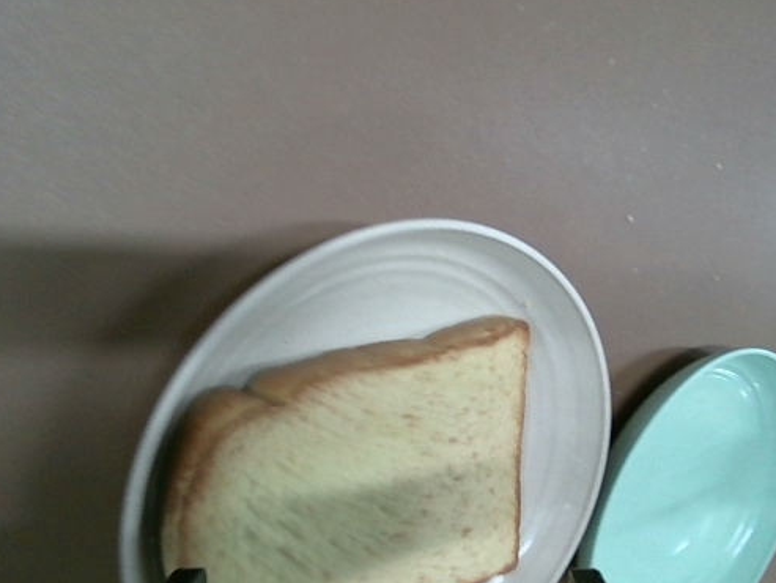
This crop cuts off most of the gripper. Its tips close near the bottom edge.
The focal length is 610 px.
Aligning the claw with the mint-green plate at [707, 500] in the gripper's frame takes 0.189 m to the right and 0.054 m down.
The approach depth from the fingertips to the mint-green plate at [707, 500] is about 0.223 m.
